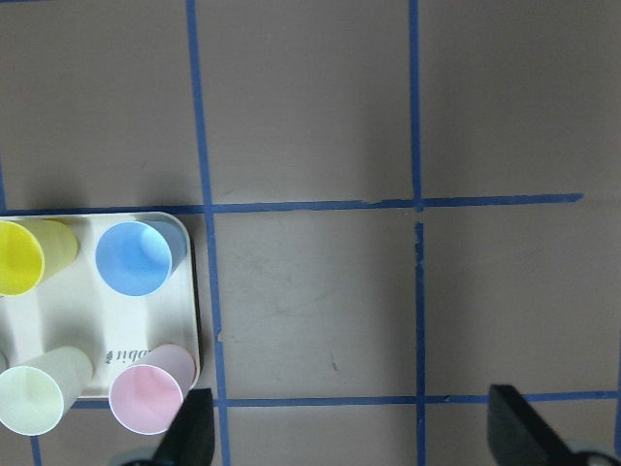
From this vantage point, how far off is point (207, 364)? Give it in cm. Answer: The depth is 54 centimetres.
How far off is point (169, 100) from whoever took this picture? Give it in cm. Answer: The depth is 50 centimetres.
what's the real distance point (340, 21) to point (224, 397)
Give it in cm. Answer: Estimated: 45 centimetres.
